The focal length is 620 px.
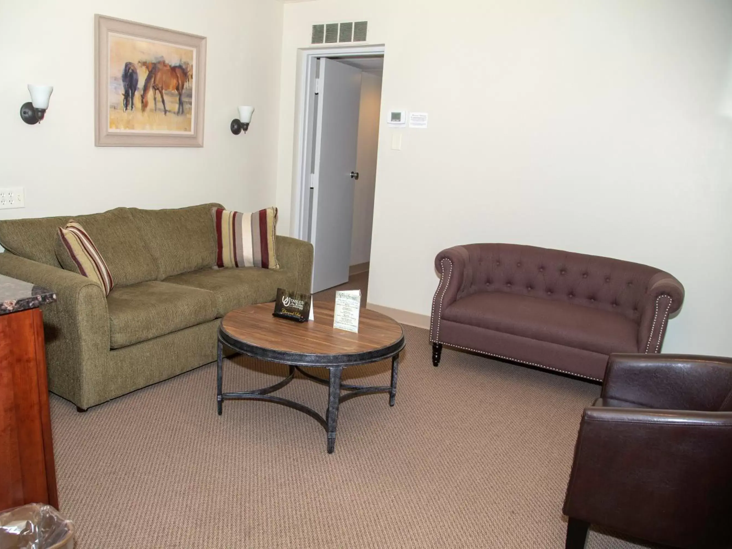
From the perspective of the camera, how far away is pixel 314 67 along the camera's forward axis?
5.30m

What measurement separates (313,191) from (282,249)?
4.23 feet

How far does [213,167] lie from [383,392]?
2.43 meters

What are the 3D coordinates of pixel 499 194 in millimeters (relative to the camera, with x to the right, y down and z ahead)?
(966, -575, 4478)

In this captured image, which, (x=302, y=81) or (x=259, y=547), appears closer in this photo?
(x=259, y=547)

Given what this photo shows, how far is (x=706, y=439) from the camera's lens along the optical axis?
1.83 meters

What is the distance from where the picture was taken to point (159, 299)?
11.0 ft

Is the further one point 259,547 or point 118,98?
point 118,98

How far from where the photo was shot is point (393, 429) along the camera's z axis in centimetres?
308

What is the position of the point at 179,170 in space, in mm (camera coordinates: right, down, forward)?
(-1368, -763, 4488)

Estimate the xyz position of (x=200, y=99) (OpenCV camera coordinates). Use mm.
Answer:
(-1215, -1286, 4515)

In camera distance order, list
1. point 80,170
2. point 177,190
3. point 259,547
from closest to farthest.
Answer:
point 259,547 → point 80,170 → point 177,190

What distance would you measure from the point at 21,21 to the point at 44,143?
655 mm

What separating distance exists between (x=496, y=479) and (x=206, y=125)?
3330 millimetres

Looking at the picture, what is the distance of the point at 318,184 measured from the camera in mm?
5473

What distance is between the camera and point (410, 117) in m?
4.74

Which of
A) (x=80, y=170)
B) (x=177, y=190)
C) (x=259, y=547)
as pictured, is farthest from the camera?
(x=177, y=190)

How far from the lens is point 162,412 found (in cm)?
309

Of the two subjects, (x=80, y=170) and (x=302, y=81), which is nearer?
(x=80, y=170)

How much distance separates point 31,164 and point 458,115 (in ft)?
9.35

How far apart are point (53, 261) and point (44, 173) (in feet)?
1.93

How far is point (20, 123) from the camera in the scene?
339 cm

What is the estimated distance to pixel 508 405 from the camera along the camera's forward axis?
348cm
